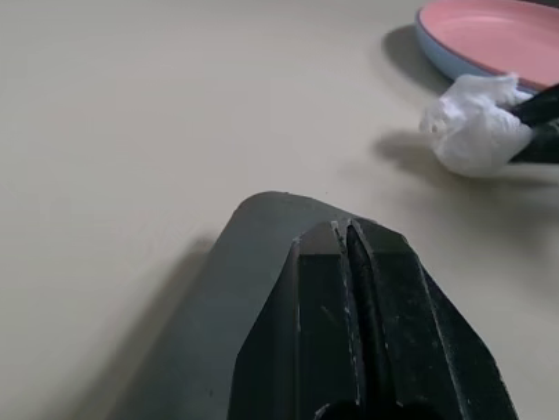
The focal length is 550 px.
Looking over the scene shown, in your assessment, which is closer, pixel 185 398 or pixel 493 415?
pixel 493 415

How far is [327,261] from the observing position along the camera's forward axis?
75 millimetres

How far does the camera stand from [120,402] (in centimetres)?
15.5

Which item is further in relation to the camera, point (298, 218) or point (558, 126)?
point (558, 126)

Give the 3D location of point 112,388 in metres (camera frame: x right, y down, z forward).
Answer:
(-0.048, 0.051, 0.158)

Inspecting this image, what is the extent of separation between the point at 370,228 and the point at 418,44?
15.03 inches

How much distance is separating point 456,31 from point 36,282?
38.5 cm

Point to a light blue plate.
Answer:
(501, 62)

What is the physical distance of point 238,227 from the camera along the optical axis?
18.4 centimetres

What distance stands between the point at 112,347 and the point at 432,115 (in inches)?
7.33

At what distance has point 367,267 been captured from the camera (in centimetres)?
7.5

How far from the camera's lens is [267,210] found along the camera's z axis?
0.190 m

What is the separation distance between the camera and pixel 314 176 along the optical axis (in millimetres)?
259

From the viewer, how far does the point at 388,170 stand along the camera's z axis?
27.5cm

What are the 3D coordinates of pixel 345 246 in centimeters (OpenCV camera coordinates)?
(1.0, 0.6, 8.4)

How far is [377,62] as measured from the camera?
384 millimetres

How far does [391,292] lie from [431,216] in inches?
7.46

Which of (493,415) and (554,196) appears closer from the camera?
(493,415)
